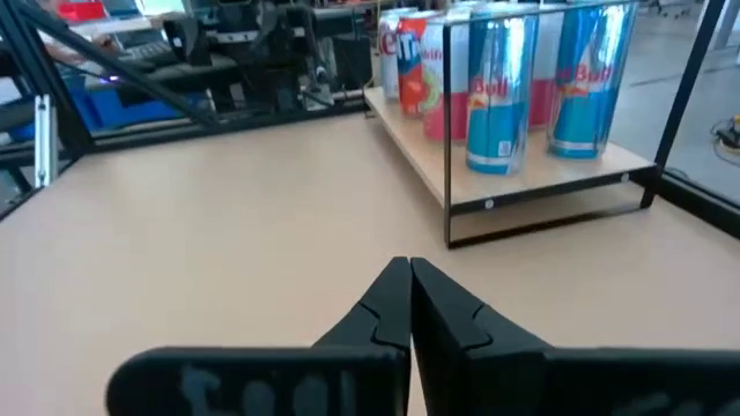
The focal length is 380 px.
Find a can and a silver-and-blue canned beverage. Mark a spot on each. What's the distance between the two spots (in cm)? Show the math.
Can: pixel (412, 24), depth ≈ 43.5 cm
Silver-and-blue canned beverage: pixel (597, 27), depth ≈ 29.4 cm
Difference in the image plane ≈ 15.0 cm
Depth difference = 43.5 − 29.4 = 14.1 cm
Total distance = √(difference in the image plane² + depth difference²) = √(15.0² + 14.1²) = 20.6 cm
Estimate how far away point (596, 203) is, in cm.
36.4
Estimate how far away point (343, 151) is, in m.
0.548
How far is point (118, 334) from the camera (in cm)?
27.4
